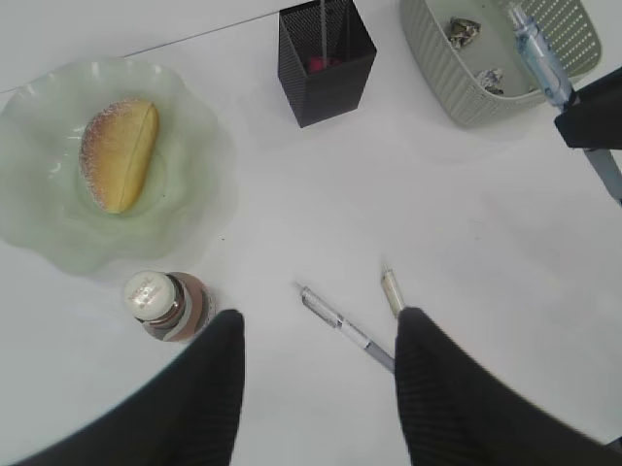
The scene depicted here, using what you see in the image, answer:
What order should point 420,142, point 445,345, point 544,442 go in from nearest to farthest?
point 544,442 < point 445,345 < point 420,142

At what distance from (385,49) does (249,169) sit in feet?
0.73

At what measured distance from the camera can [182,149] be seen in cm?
50.5

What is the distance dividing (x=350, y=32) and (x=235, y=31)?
15.8cm

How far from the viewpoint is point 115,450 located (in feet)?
0.21

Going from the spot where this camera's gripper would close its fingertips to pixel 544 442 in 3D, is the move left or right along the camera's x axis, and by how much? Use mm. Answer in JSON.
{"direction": "right", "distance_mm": 29}

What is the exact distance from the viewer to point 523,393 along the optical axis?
0.48 meters

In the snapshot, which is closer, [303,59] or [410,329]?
[410,329]

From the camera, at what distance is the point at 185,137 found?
50.1 centimetres

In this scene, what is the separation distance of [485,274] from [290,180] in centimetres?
23.1

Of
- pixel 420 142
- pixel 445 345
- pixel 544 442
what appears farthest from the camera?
pixel 420 142

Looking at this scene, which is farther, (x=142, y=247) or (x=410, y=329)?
(x=142, y=247)

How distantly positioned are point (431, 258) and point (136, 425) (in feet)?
1.52

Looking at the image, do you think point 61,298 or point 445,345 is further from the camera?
point 61,298

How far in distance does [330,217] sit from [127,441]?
0.45 metres

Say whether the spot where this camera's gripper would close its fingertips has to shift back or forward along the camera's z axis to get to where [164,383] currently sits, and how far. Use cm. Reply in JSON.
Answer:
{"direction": "back", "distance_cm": 3.7}

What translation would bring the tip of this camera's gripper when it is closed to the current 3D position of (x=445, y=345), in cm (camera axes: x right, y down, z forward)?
(2.5, -0.6, -2.3)

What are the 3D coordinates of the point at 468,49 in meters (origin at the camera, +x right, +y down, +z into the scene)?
(0.189, -0.202, 0.581)

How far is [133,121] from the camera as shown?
46.2cm

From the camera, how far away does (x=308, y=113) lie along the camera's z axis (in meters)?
0.51

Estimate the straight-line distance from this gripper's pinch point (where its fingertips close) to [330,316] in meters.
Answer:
0.37

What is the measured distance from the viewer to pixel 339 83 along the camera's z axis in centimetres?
47.0

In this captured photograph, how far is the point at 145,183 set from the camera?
491mm

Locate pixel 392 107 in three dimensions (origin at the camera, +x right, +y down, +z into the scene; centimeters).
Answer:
(9.3, -12.7, 55.3)

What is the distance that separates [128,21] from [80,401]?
41.3 cm

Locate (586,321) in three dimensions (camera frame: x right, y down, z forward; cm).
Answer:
(28.5, 10.9, 50.2)

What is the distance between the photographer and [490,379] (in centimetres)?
8.6
